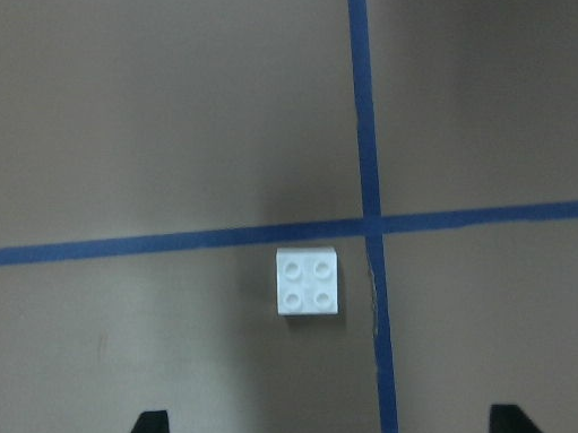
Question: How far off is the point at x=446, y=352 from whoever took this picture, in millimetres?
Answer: 298 mm

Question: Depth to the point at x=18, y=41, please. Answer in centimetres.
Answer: 28.8 cm

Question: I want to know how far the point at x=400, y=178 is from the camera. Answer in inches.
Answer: 11.5 in

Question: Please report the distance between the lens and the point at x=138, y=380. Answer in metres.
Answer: 0.298 m

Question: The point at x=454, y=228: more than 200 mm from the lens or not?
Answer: yes

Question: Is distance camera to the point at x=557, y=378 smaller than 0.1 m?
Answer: no

